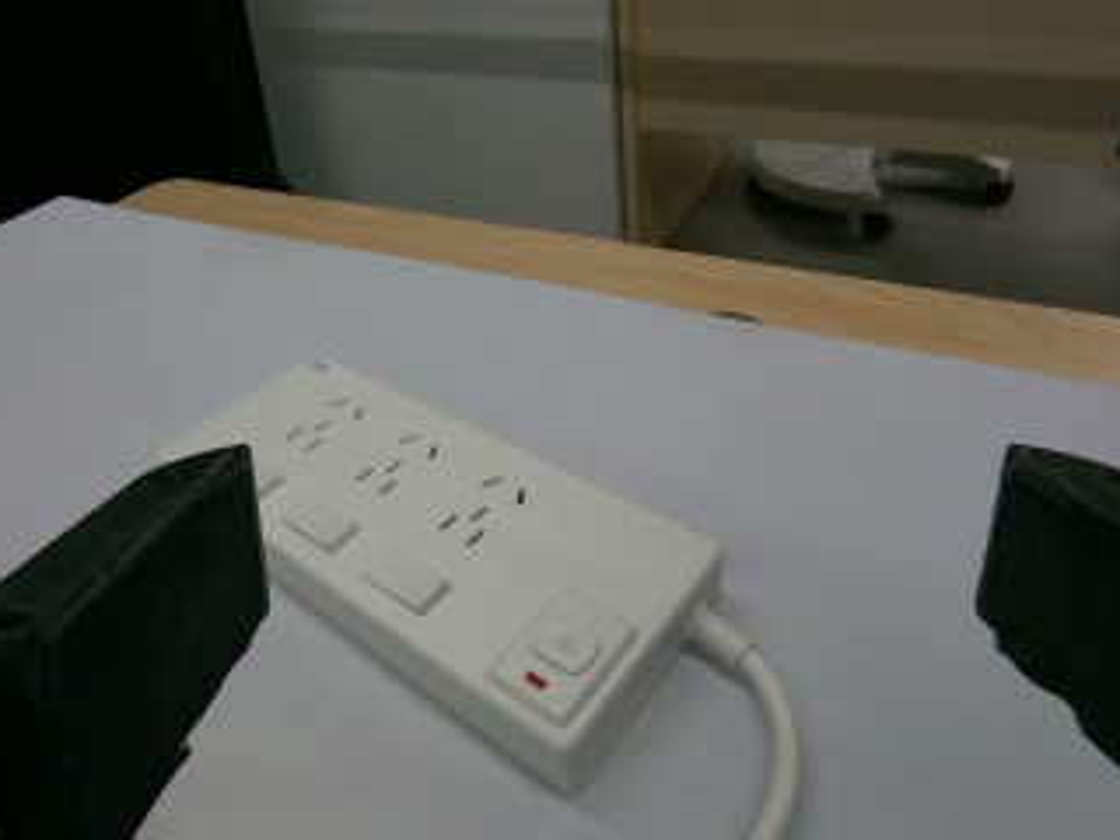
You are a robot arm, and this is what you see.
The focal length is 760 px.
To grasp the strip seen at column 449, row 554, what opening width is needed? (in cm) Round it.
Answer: 9 cm
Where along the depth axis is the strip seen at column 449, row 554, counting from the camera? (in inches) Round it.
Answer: 10 in
